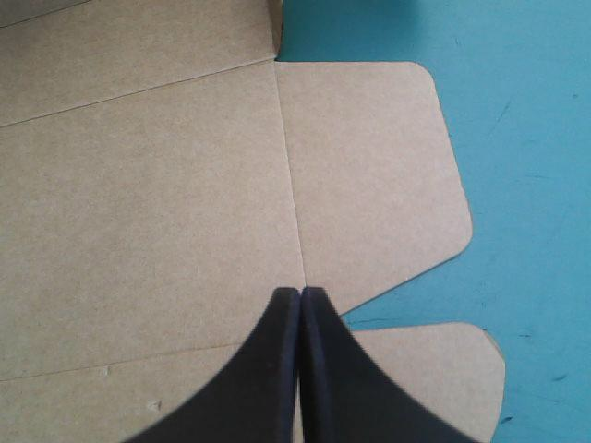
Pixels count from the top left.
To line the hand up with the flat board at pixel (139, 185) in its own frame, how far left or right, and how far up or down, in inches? Go 4.1 inches to the left and 1.0 inches down.
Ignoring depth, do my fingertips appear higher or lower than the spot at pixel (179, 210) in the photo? The fingertips are lower in the photo.
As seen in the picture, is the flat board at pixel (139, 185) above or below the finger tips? In the picture, the flat board at pixel (139, 185) is above the finger tips.
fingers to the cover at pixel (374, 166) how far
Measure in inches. That's about 6.6 inches.
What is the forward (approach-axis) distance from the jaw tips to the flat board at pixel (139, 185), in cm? 18.6 centimetres more.
